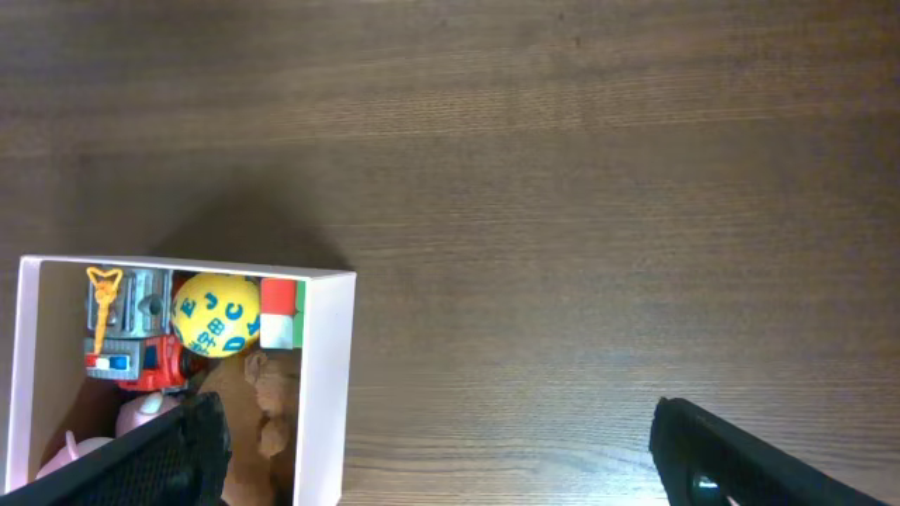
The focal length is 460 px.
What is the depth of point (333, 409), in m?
0.334
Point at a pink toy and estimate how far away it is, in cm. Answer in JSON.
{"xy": [132, 412], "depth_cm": 33.1}
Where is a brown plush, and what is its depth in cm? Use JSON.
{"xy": [255, 381], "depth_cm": 30.7}
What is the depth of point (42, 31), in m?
0.395
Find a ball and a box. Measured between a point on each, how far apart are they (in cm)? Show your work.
Ball: pixel (217, 297), depth ~ 30.8 cm
Box: pixel (54, 388), depth ~ 30.4 cm
Offset in the image plane ~ 12.5 cm
Depth offset = 30.8 - 30.4 = 0.4 cm
Straight-line distance = sqrt(offset in the image plane**2 + depth offset**2) = sqrt(12.5**2 + 0.4**2) = 12.5 cm
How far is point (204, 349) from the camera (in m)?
0.310
